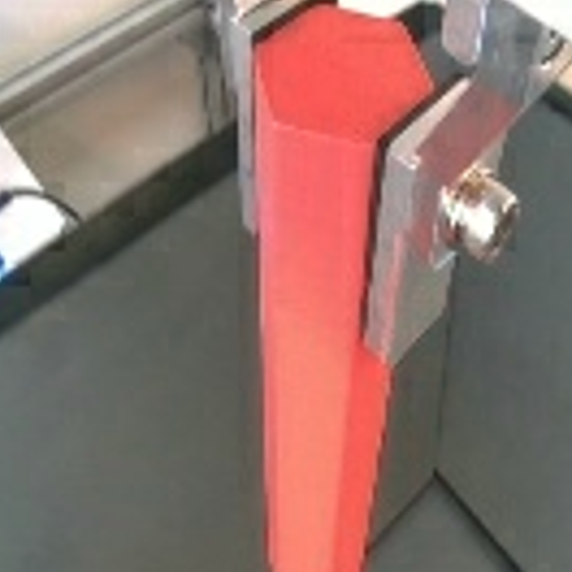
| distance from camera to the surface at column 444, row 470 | 47.9 centimetres |
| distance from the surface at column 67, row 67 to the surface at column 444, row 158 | 77.0 centimetres |
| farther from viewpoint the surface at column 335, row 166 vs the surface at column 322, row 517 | the surface at column 322, row 517 |
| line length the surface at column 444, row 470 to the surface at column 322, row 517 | 31.8 centimetres |
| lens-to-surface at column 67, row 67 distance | 80.9 centimetres |
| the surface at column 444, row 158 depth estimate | 11.1 centimetres |
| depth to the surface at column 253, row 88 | 13.2 centimetres |
